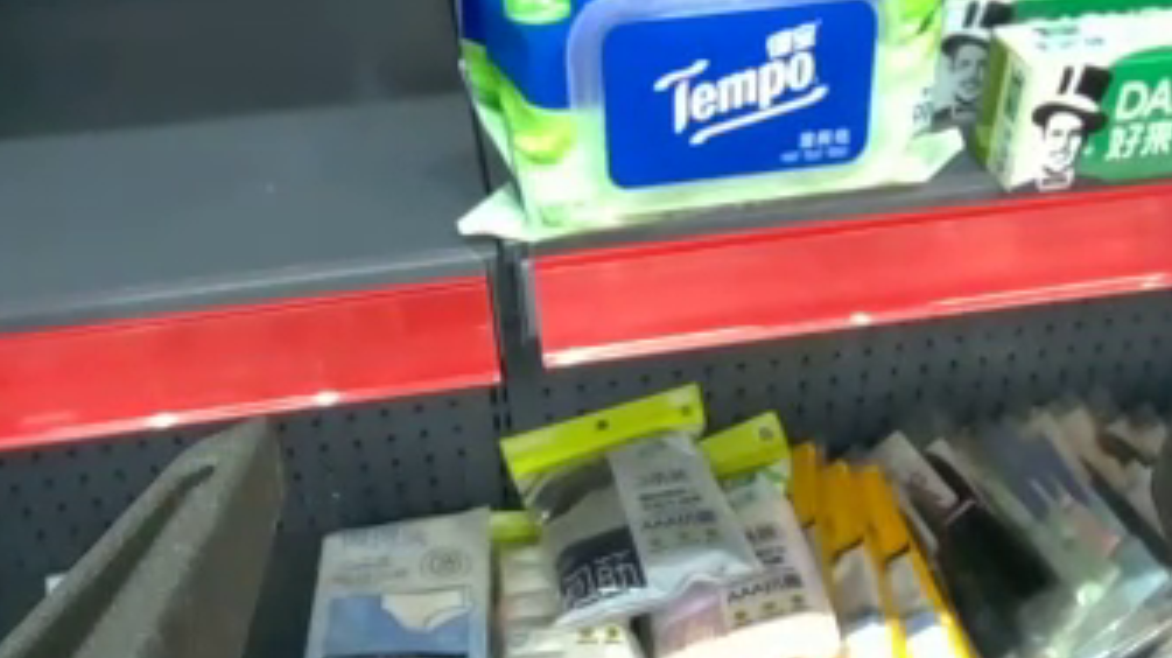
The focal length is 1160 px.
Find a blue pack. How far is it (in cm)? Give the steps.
Location: (701, 68)
Opposite edges: (465, 69), (936, 42)
Apparent span = √((936 − 465)² + (69 − 42)²) = 472 px
Physical span ≈ 16.6 cm
Distance from the camera = focal length × physical span / apparent span = 1160 × 16.6 / 472 = 40.8 cm
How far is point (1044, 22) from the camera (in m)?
0.441
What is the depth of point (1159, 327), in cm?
93.0
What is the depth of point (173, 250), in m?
0.424
